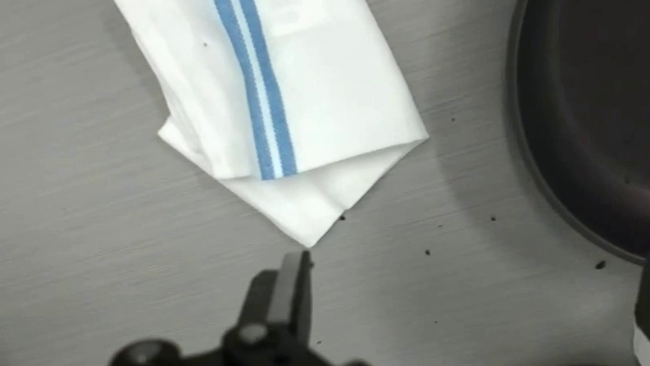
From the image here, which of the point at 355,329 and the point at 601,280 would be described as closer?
the point at 601,280

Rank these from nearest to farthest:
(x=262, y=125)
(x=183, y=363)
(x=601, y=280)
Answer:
(x=183, y=363), (x=262, y=125), (x=601, y=280)

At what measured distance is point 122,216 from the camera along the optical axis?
1.586ft

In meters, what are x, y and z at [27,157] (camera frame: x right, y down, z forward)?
(-0.224, -0.019, 0.468)

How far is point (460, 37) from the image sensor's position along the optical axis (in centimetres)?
39.4

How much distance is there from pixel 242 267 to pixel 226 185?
7.6 cm

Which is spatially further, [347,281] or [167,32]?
[347,281]

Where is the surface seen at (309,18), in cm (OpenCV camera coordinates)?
(-0.9, -10.1, 37.3)

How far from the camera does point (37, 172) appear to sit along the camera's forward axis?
0.47 m

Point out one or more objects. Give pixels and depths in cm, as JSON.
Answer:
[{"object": "pan", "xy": [629, 98], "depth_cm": 38.8}, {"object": "counter", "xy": [384, 295], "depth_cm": 49.4}]

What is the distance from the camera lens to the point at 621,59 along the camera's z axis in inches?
14.86

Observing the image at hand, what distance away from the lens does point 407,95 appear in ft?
1.31

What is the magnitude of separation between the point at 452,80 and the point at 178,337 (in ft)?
1.06

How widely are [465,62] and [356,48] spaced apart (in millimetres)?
76

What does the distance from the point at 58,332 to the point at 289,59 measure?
0.34 meters

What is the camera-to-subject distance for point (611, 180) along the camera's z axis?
0.41 metres

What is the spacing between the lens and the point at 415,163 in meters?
0.44

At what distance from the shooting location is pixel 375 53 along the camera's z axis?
1.261 ft
